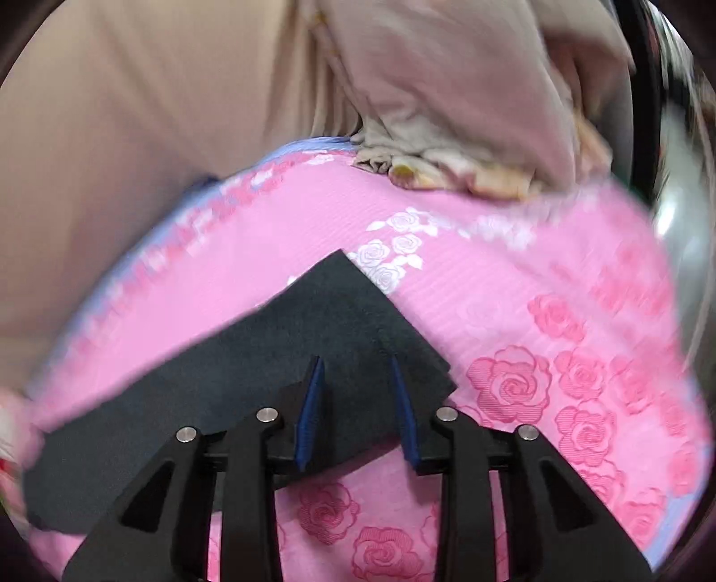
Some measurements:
Operator: Along the viewing direction, how far away is the pants seen at x=277, y=357?
Robot: 0.153 metres.
Operator: How far is it from pixel x=481, y=88 over to the bed seen at x=560, y=349?
Robot: 0.244 metres.
Operator: Is the gap between the camera and pixel x=336, y=168 smaller than 0.2 metres? Return a boolean.
Robot: False
Operator: The bed seen at x=560, y=349 vs pixel x=291, y=320: is the first one nearer the camera? Return a boolean.
Robot: True
Operator: Which is more close to camera, pixel x=555, y=357 or pixel x=458, y=438?
Robot: Pixel x=458, y=438.
